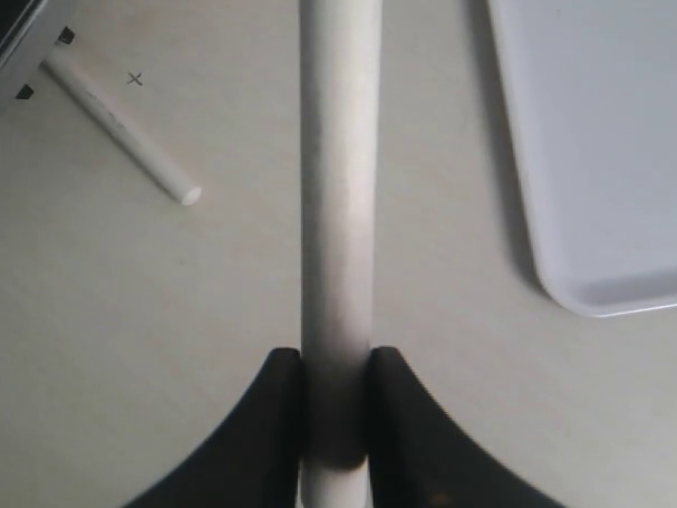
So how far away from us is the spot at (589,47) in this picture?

30.2 centimetres

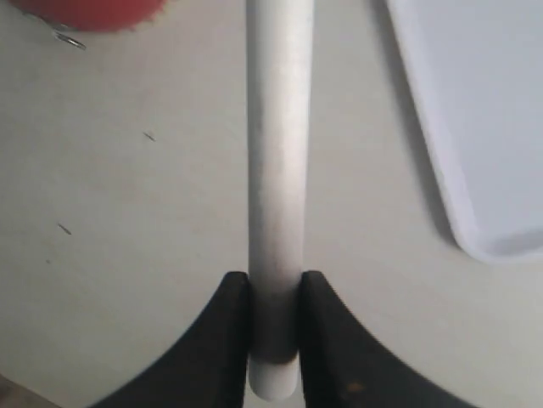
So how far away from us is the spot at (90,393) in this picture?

35.9 centimetres

